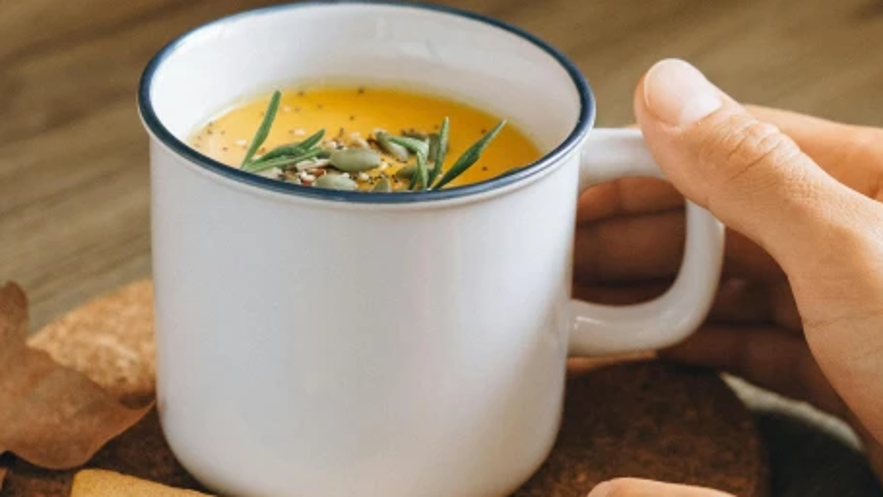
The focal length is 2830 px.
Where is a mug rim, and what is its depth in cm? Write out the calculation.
Location: (367, 197)
Endpoints: (138, 107), (592, 119)
Span in the image = √((592 − 138)² + (119 − 107)²) = 454 px
Actual span ≈ 8.3 cm
Depth = focal length × actual span ÷ span in the image = 2830 × 8.3 ÷ 454 = 51.7 cm
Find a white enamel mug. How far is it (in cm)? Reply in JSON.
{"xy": [379, 280], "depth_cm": 50.6}
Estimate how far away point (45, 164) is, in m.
0.704
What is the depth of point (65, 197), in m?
0.689
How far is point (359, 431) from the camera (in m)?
0.522
